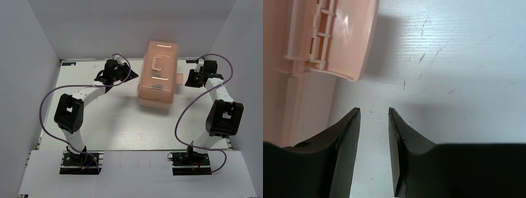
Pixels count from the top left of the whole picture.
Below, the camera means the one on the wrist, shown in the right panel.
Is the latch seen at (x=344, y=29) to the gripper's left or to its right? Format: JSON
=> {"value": "left"}
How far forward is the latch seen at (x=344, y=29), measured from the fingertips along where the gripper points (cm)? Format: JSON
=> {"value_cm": 7}
